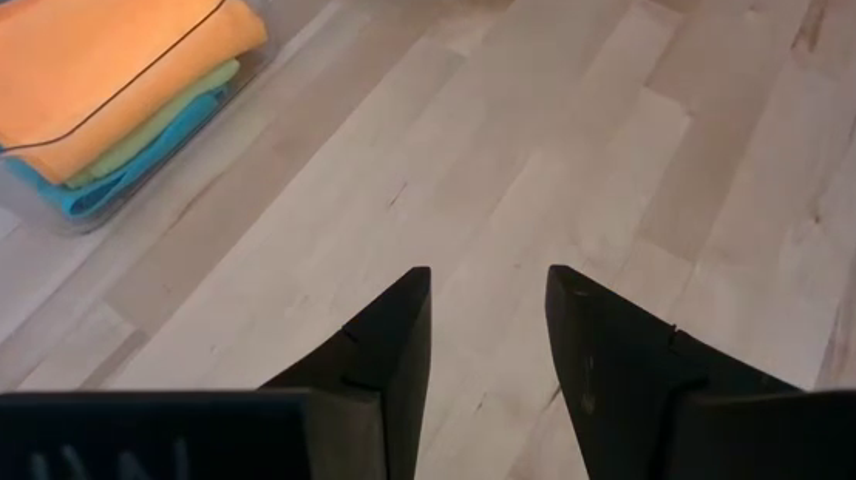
Input: What's the z-distance of the green towel @ (121, 153) from the camera? No need to be exact.
Output: 344 mm
Input: How far ahead of the fingertips, in the direction they point, is the orange towel @ (42, 56)? No need to be exact.
Output: 281 mm
Input: Measure the sideways offset of the orange towel @ (42, 56) from the jaws. No need to be exact.
Output: Left: 301 mm
Input: How far laterally do the gripper fingers have to travel to be aligned with the green towel @ (121, 153)? No need to be exact.
Output: Left: 230 mm
Input: by how far is the orange towel @ (42, 56) above or below the gripper axis in the wrist cam image
No need to be exact.
Output: Up: 36 mm
